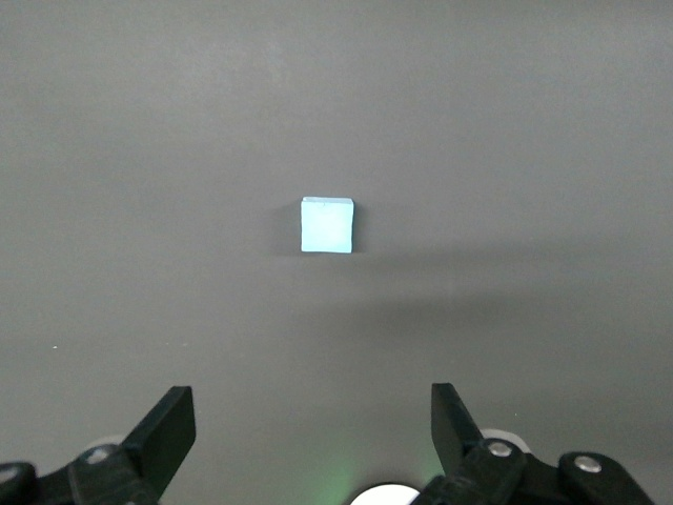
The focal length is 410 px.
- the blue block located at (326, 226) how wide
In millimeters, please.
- 61 mm
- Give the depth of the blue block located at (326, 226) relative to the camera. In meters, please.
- 0.485 m
